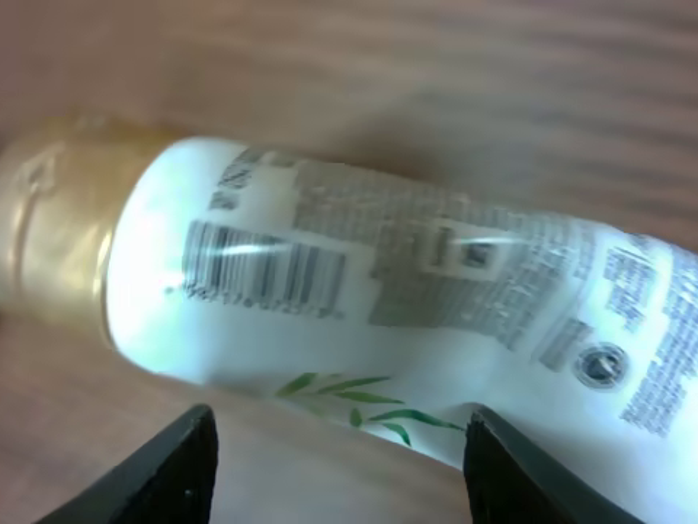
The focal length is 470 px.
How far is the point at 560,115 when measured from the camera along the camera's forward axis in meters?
0.12

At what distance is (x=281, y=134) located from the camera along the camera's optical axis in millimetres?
121

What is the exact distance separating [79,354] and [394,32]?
12.2 cm

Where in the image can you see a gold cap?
[57,219]

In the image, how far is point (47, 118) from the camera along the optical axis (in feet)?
0.41

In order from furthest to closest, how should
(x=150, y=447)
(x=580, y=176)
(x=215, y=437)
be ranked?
(x=580, y=176) > (x=215, y=437) > (x=150, y=447)

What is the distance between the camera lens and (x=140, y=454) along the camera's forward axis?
0.233ft

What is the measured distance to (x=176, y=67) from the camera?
0.12m

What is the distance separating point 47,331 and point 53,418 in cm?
2.6

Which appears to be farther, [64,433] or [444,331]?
[64,433]

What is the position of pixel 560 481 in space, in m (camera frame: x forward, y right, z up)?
(0.065, 0.029, -0.030)

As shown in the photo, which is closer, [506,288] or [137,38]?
[506,288]

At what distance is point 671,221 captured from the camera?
11.6 centimetres

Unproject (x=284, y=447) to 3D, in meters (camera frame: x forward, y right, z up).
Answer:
(0.130, -0.018, -0.051)

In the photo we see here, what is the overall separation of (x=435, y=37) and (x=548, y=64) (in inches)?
1.12

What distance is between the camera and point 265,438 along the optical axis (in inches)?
5.11

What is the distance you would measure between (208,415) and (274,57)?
0.09m

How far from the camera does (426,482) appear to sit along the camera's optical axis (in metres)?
0.13
